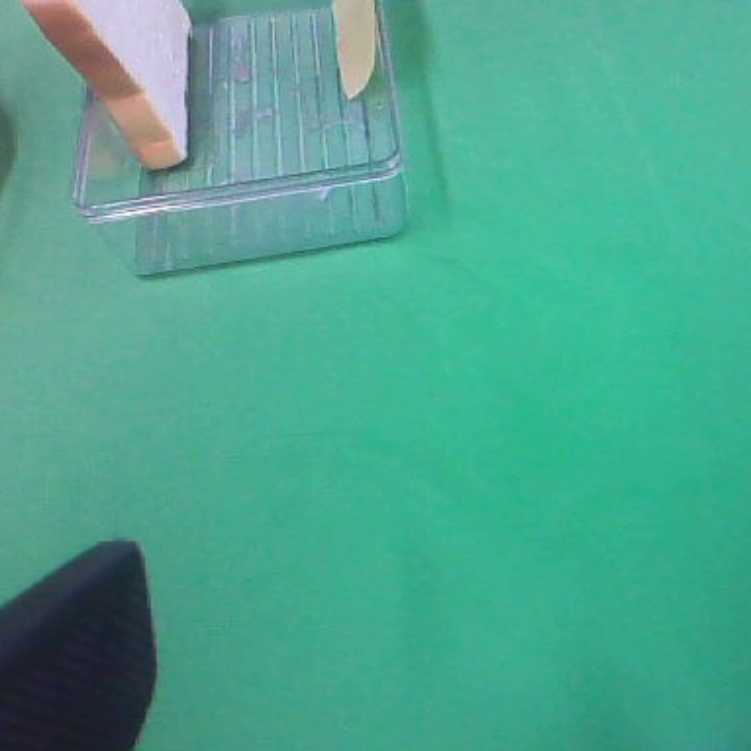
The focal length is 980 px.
Exercise: find the lateral displacement from the fingertips to the bread at column 97, row 20. Answer in a sentence. Taken left-right from the claw, the bread at column 97, row 20 is located 6.2 inches left.
how far do the fingers have to go forward to get to the bread at column 97, row 20
Answer in a sentence. Only counting the approach direction, the bread at column 97, row 20 is forward of the fingertip plane by 12.6 inches.
Gripper vs the bread at column 97, row 20 in the camera picture: move up or move down to point straight at it? Answer in a sentence. In the camera picture, the vertical way to aim at the bread at column 97, row 20 is up.
